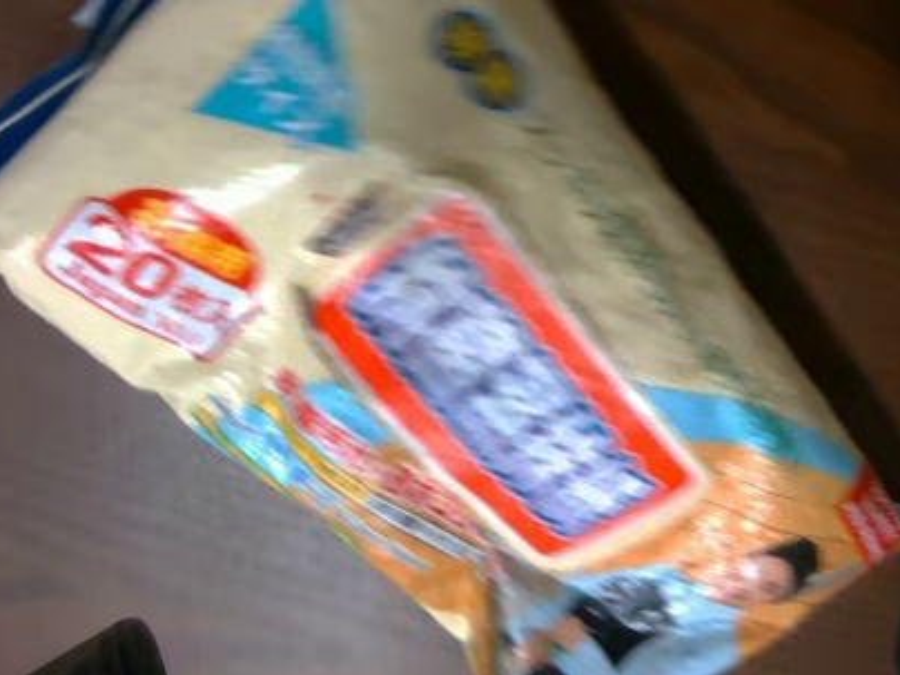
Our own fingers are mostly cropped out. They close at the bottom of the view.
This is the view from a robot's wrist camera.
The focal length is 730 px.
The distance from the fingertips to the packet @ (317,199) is 3.6 inches.
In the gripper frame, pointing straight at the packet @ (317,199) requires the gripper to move up.
